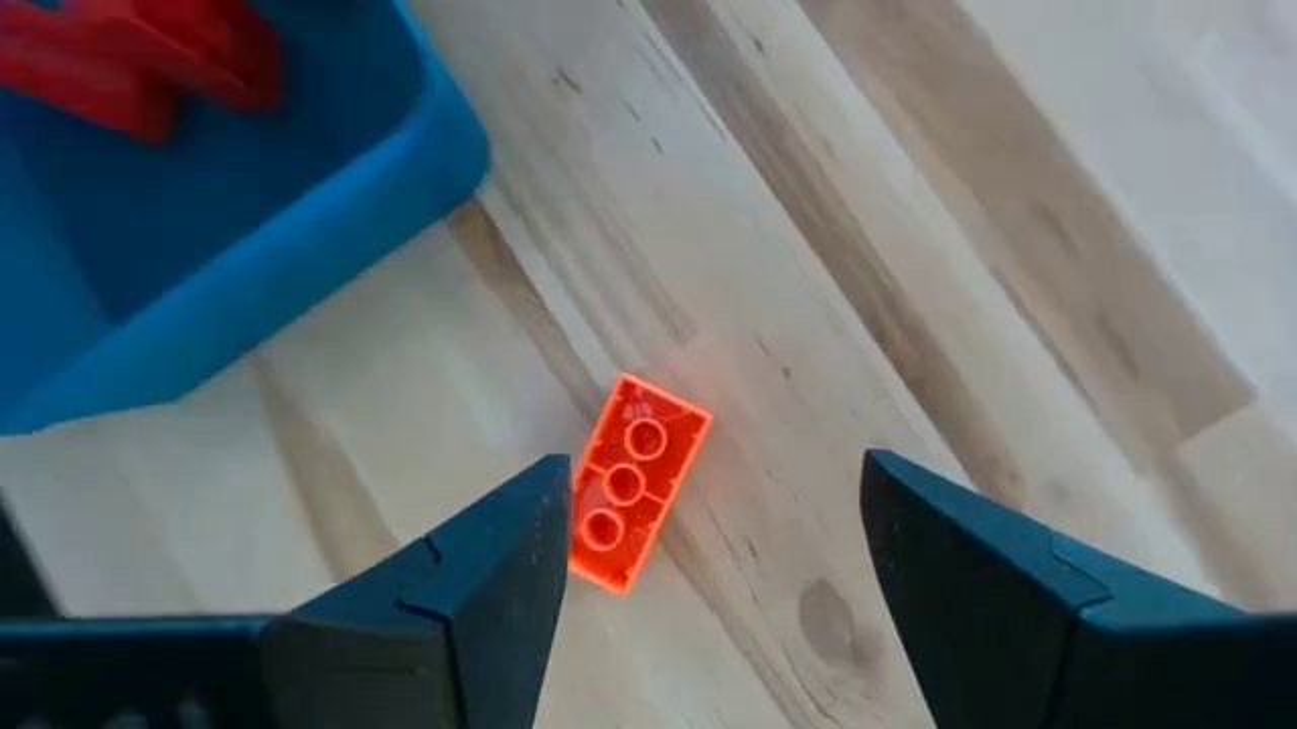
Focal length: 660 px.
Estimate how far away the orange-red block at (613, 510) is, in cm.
20.9
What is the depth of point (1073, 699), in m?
0.060
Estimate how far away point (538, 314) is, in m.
0.236
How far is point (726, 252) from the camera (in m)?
0.229
